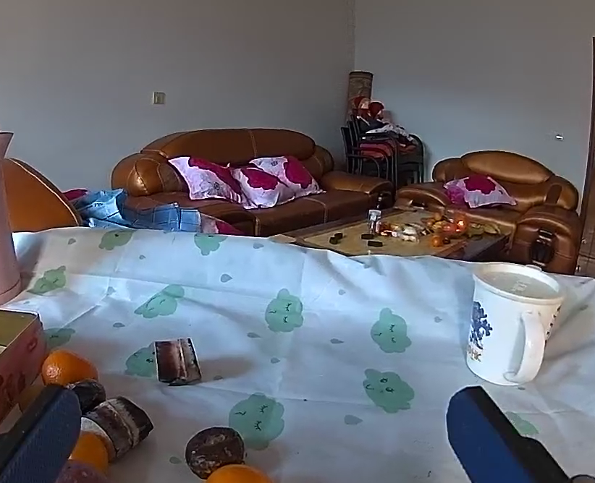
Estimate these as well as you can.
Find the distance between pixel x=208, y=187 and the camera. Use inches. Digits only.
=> 102.1
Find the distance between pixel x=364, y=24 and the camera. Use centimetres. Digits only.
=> 454.6
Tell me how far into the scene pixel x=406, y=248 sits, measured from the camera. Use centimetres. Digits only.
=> 188.9
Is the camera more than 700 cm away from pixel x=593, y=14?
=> no
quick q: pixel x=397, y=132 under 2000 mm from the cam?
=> no
